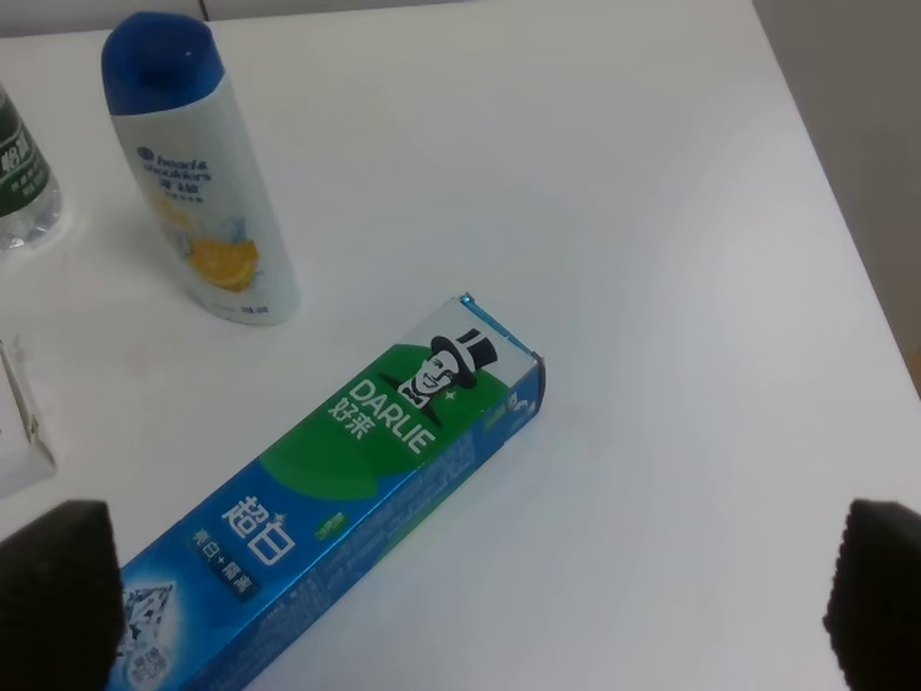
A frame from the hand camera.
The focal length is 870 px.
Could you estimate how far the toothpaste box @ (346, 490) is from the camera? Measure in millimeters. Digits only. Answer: 368
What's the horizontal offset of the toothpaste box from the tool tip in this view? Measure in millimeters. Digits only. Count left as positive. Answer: +45
